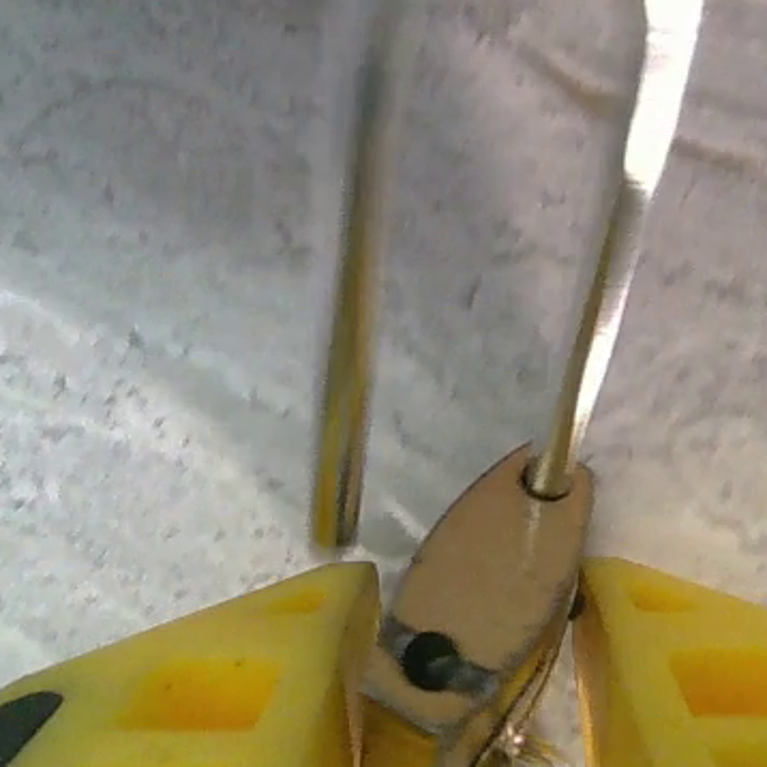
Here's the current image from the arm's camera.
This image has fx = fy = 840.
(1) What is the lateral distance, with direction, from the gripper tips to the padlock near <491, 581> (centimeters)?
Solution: Right: 0.2 centimetres.
